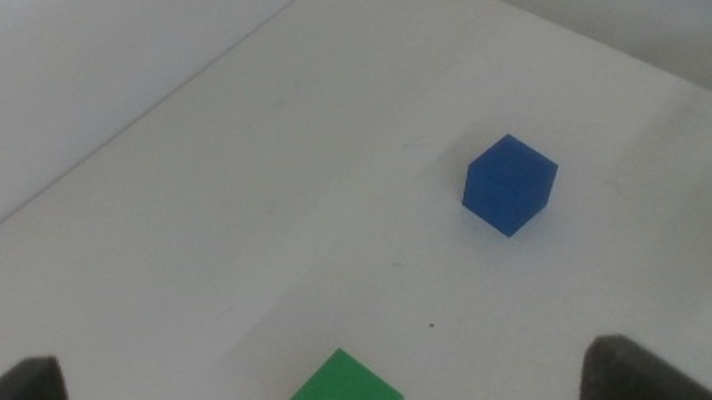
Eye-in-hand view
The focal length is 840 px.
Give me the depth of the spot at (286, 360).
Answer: 629 mm
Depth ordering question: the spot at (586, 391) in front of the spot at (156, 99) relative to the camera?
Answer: Yes
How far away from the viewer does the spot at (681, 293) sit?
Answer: 660 mm
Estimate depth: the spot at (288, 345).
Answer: 638 mm
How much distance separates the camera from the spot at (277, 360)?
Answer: 630 mm
